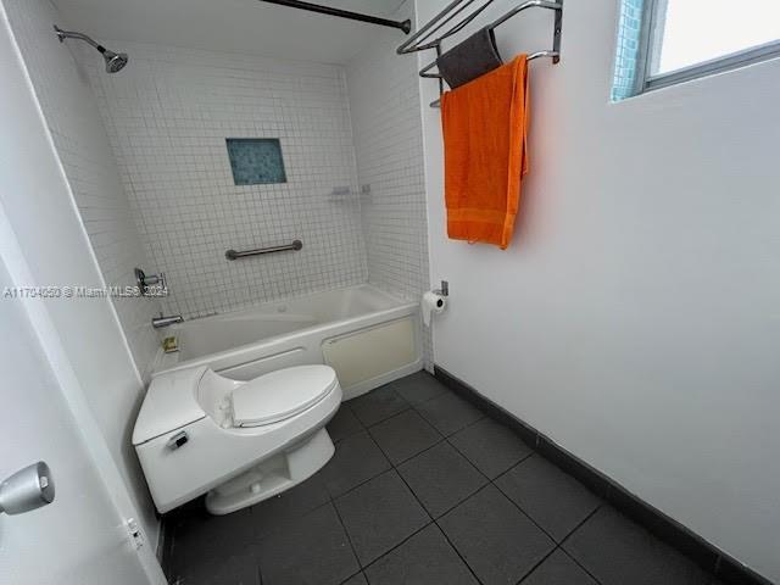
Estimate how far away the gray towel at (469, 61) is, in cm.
113.3
